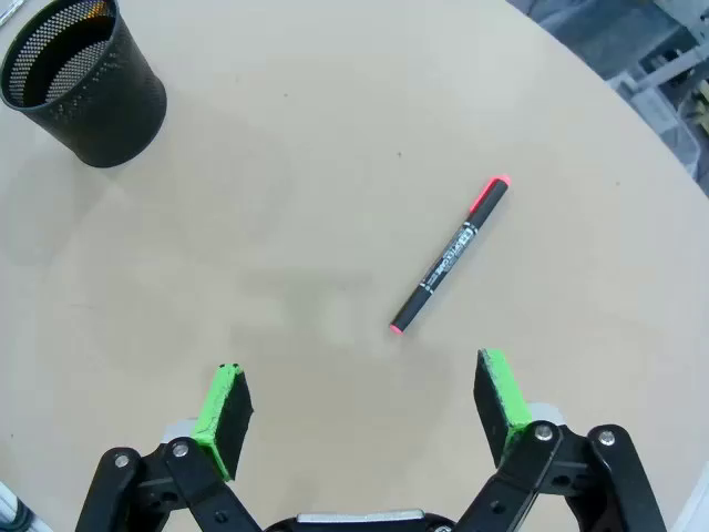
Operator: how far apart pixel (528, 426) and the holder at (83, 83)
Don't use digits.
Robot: twenty-two centimetres
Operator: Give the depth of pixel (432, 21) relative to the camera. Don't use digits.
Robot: twenty-eight centimetres
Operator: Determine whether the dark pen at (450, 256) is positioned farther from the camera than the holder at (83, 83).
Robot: yep
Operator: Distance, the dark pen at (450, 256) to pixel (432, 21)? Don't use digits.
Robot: nineteen centimetres
